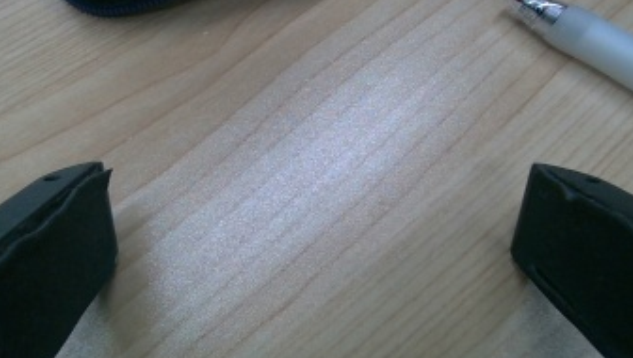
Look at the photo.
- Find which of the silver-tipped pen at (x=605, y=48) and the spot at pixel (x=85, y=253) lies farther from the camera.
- The silver-tipped pen at (x=605, y=48).
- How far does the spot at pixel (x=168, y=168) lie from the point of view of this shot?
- 102 millimeters.
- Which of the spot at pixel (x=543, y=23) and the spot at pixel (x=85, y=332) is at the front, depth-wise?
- The spot at pixel (x=85, y=332).
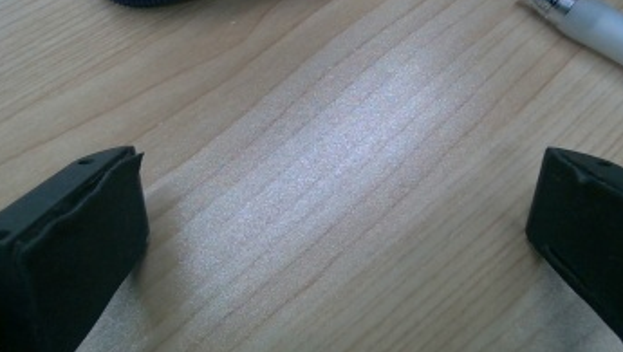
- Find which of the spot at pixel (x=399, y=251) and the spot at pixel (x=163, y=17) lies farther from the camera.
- The spot at pixel (x=163, y=17).
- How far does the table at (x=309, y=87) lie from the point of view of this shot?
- 112 millimeters.
